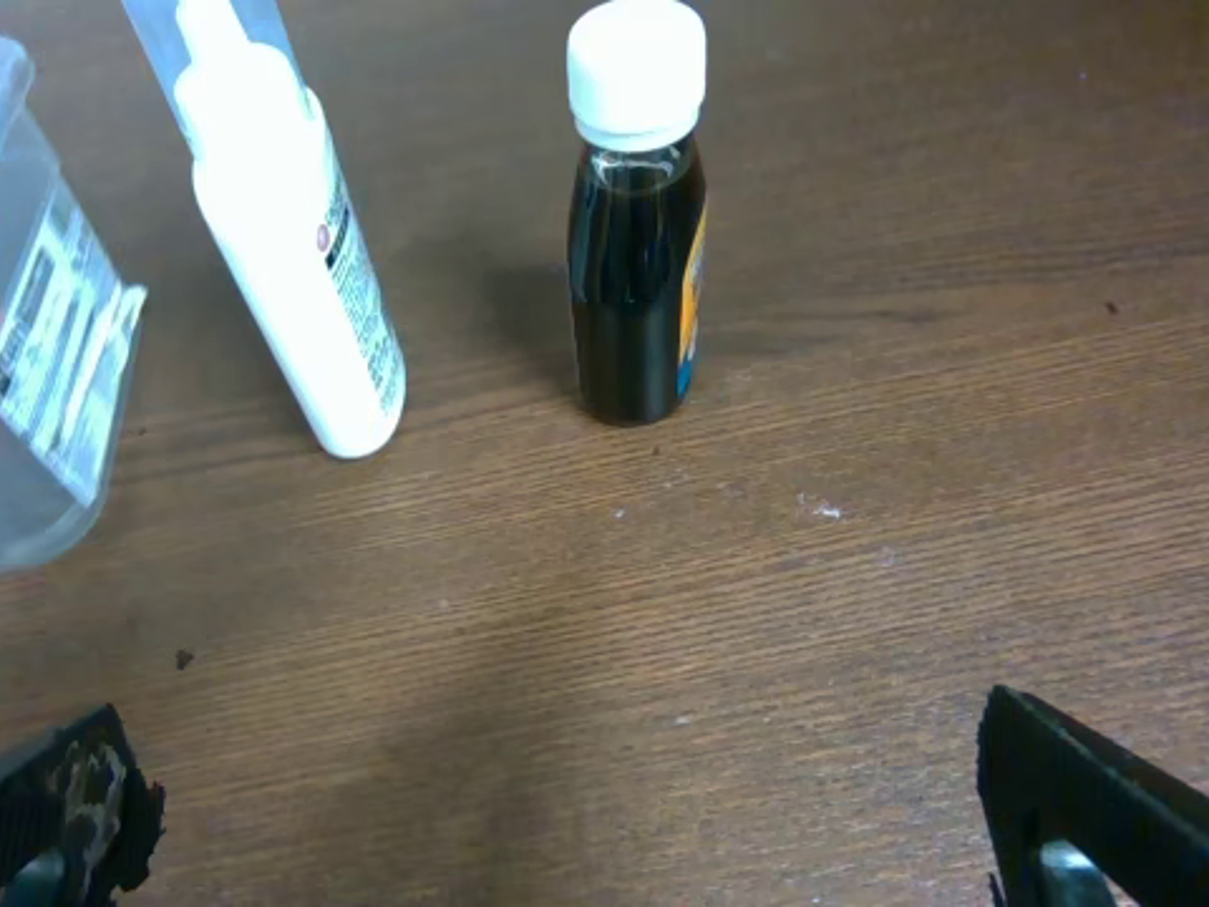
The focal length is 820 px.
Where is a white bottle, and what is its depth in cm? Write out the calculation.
Location: (268, 180)
Edges: (216, 239), (347, 193)
Apparent size = √((347 - 216)² + (239 - 193)²) = 139 px
Actual size ≈ 3.4 cm
Distance = focal length · actual size / apparent size = 820 · 3.4 / 139 = 20.1 cm
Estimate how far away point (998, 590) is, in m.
0.21
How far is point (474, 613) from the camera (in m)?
0.22
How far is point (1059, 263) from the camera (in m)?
0.27
